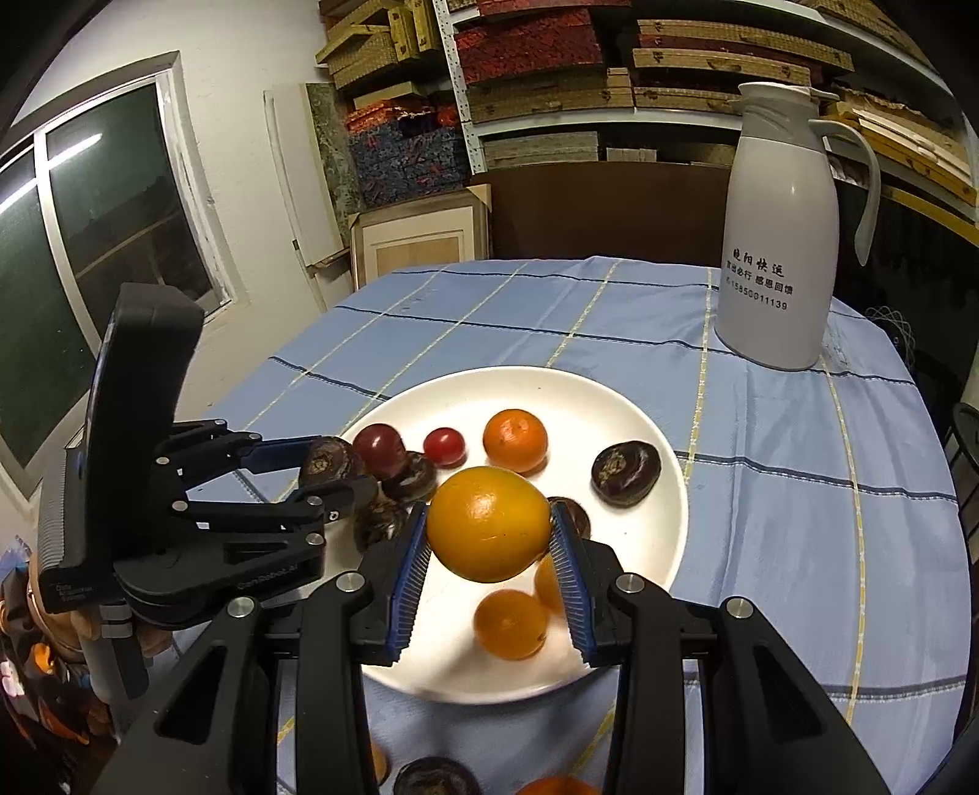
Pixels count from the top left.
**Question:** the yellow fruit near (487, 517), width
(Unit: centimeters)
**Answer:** 3.6

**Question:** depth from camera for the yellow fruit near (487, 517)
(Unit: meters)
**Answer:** 0.101

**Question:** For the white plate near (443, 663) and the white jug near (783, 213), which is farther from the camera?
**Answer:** white jug

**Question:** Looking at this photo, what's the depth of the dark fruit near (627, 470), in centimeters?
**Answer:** 22.2

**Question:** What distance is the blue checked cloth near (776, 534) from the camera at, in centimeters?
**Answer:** 19.1

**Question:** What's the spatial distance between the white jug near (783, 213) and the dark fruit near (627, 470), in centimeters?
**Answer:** 28.1

